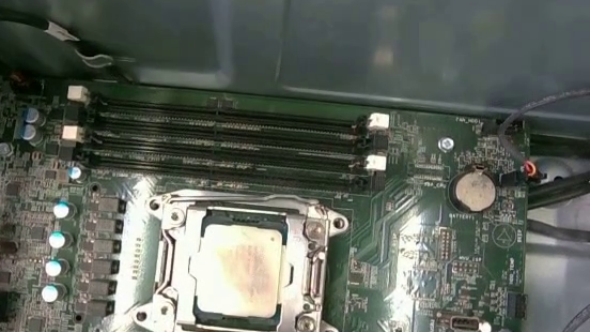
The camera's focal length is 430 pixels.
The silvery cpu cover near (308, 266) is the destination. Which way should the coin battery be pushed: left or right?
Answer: left
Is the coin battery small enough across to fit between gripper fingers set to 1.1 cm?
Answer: No
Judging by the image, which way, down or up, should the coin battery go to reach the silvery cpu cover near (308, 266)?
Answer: down
